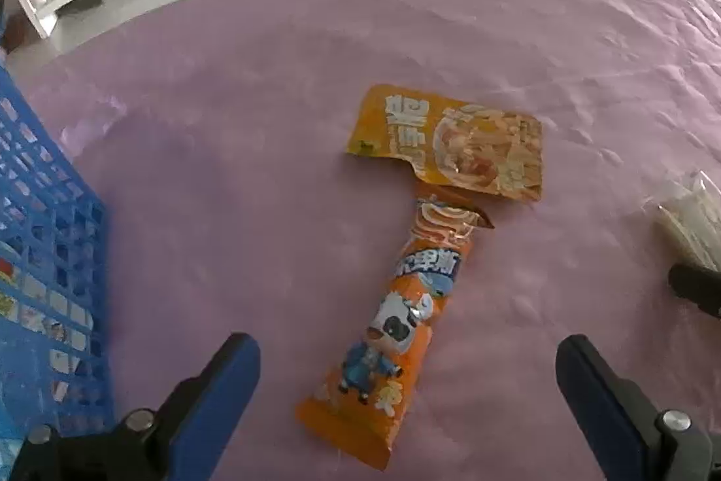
Q: In the wrist camera image, does the small orange packet seen at (473,146) need to be moved right or left to be at the long orange snack pack seen at (357,409)?
A) right B) left
A: B) left
Q: quick one: in the image, would the small orange packet seen at (473,146) go down or up to get to the long orange snack pack seen at (357,409)?
A) down B) up
A: A) down
